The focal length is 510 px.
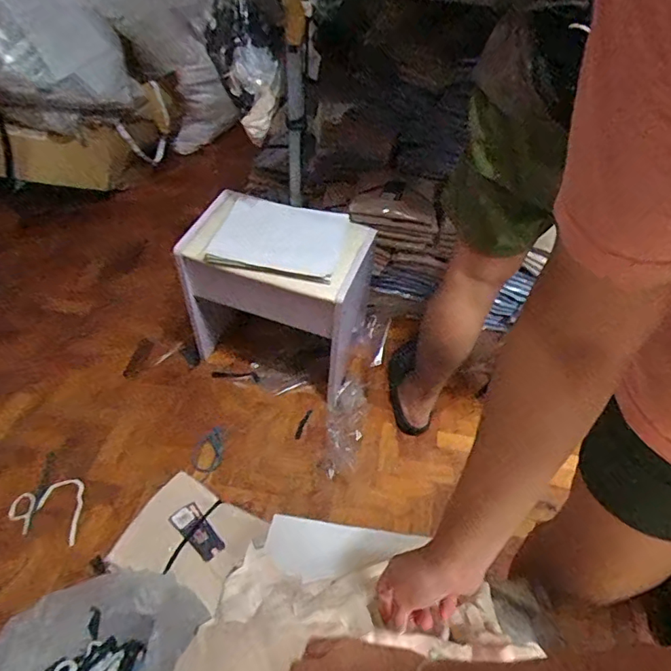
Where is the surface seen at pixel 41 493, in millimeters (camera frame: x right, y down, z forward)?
(-632, 339, 1089)

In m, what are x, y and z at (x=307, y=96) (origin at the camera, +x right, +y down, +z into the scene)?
(-0.058, -0.507, 1.079)

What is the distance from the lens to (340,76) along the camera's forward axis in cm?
110.2

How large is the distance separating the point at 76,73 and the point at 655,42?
161.5cm

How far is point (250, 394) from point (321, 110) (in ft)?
2.33

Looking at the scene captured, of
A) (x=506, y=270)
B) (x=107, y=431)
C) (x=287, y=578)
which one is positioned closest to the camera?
(x=287, y=578)

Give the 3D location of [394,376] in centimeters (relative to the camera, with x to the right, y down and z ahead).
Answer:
(15.7, 11.0, 135.7)

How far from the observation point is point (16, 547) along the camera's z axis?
100.7cm

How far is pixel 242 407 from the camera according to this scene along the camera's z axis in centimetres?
129.1

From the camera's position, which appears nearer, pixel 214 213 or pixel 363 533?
pixel 363 533

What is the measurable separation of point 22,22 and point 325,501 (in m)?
1.33

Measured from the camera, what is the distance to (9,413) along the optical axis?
3.928 feet

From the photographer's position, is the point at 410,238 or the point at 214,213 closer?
the point at 214,213

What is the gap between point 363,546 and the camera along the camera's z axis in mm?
710

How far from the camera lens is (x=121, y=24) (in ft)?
4.53

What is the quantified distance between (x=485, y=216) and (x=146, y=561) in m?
0.84

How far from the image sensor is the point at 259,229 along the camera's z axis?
1.10m

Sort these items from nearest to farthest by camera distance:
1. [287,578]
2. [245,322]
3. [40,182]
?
[287,578] → [245,322] → [40,182]

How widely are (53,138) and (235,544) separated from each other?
4.412ft

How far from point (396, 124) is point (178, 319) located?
0.80 meters

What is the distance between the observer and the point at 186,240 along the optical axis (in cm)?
107.5

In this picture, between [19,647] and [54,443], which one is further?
[54,443]

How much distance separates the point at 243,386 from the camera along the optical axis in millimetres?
1325
